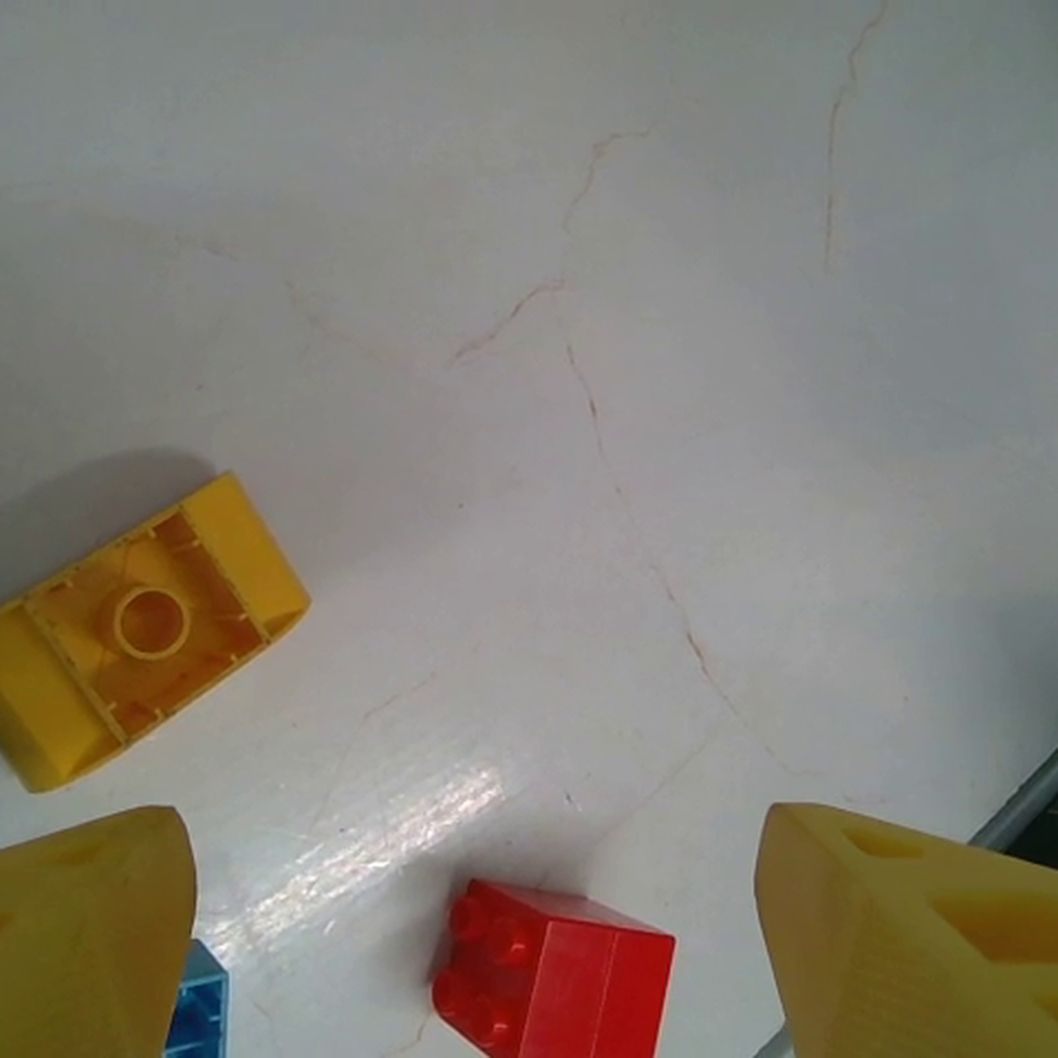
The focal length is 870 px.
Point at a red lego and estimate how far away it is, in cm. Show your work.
Pixel: (552, 975)
Opposite edges: (441, 960), (665, 999)
Size in pixels = √((665 − 441)² + (999 − 960)²) = 227 px
Real size ≈ 5.1 cm
Depth = focal length × real size / size in pixels = 870 × 5.1 / 227 = 19.5 cm
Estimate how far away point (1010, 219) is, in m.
0.370
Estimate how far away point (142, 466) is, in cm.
17.5
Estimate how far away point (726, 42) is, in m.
0.281
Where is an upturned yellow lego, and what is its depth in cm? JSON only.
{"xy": [117, 629], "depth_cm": 15.1}
